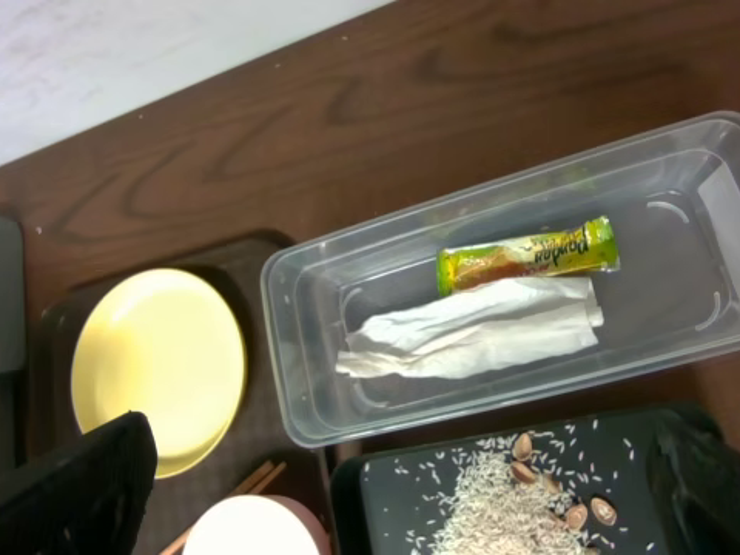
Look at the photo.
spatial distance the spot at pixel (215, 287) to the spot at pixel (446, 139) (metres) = 0.252
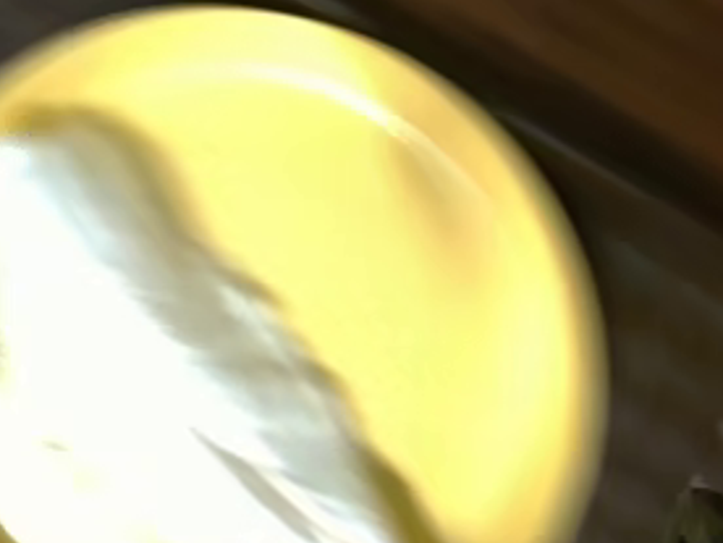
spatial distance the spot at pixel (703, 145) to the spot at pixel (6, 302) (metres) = 0.192
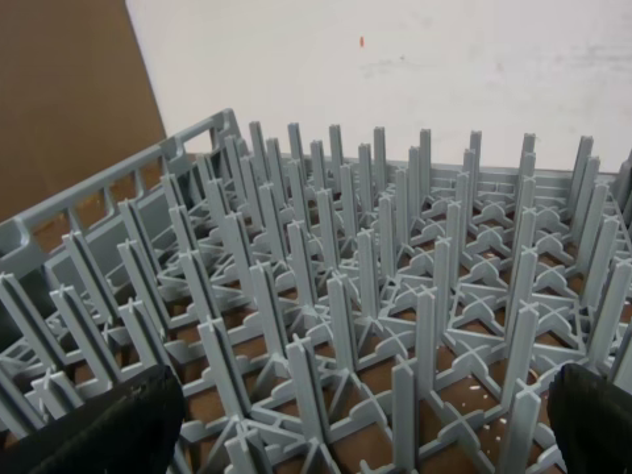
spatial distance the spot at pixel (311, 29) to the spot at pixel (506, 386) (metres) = 0.492
